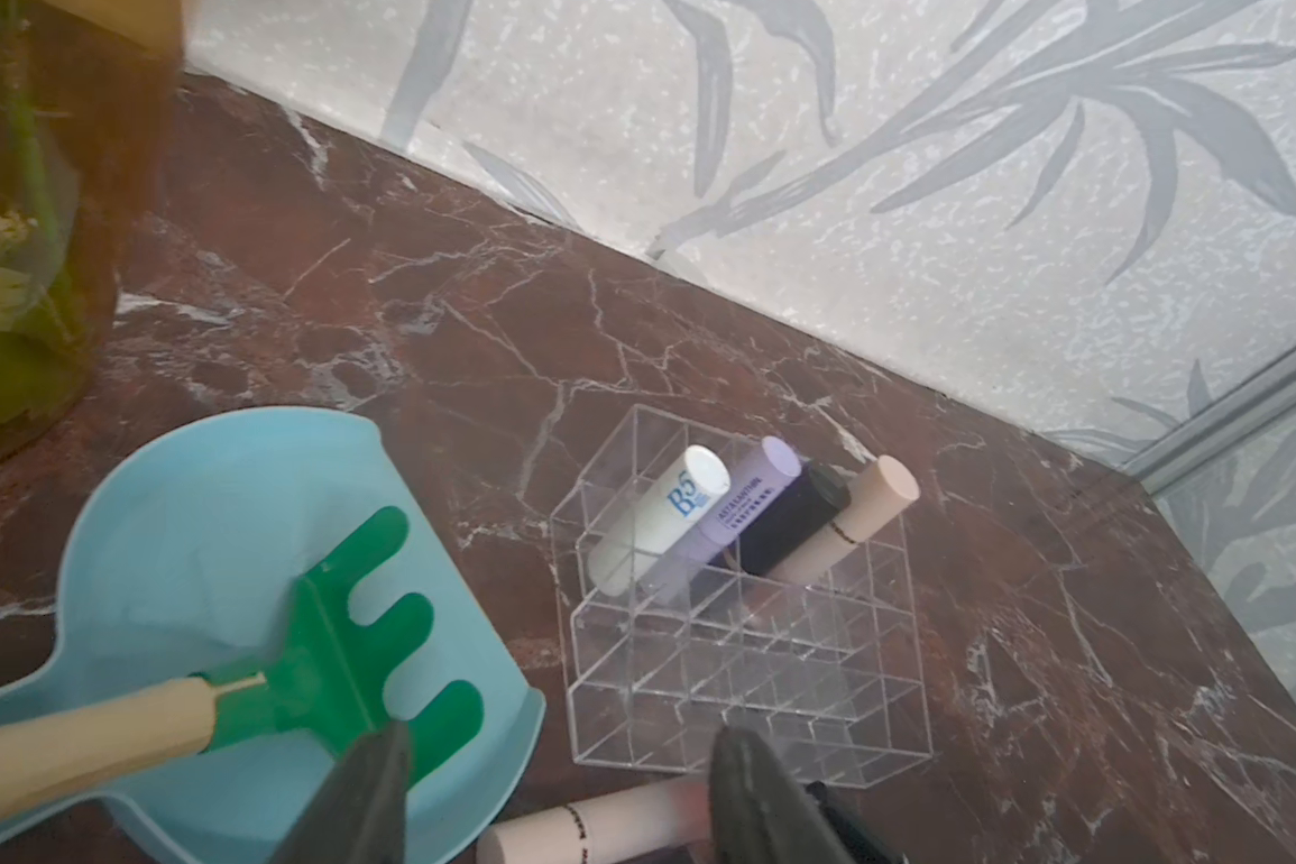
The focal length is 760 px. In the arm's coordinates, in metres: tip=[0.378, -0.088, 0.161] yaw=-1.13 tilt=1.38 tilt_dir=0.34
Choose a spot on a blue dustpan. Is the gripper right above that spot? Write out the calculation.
Blue dustpan: at (236, 501)
Where the gripper would land: below the image
Offset right in the image ≈ -0.048 m
Offset up in the image ≈ 0.125 m
Image right, in the arm's axes = (cos(yaw), sin(yaw)) = (cos(-1.13), sin(-1.13)) = (0.427, -0.904)
Image up, in the arm's axes = (-sin(yaw), cos(yaw)) = (0.904, 0.427)
Move = offset right * image right + offset up * image up = -0.048 * (0.427, -0.904) + 0.125 * (0.904, 0.427) = (0.093, 0.097) m
New position = tip + move = (0.378, -0.088) + (0.093, 0.097) = (0.471, 0.009) m
Length of the move = sqrt(0.093^2 + 0.097^2) = 0.134 m
Lined up (within 0.02 m)? 0.134 >= 0.02, so no
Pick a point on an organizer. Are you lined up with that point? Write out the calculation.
Organizer: at (699, 678)
Where the gripper would land: below the image
Offset right in the image ≈ 0.140 m
Offset up in the image ≈ 0.112 m
Image right, in the arm's axes = (cos(yaw), sin(yaw)) = (cos(-1.13), sin(-1.13)) = (0.427, -0.904)
Image up, in the arm's axes = (-sin(yaw), cos(yaw)) = (0.904, 0.427)
Move = offset right * image right + offset up * image up = 0.140 * (0.427, -0.904) + 0.112 * (0.904, 0.427) = (0.161, -0.079) m
New position = tip + move = (0.378, -0.088) + (0.161, -0.079) = (0.539, -0.167) m
Length of the move = sqrt(0.161^2 + (-0.079)^2) = 0.179 m
Lined up (within 0.02 m)? 0.179 >= 0.02, so no
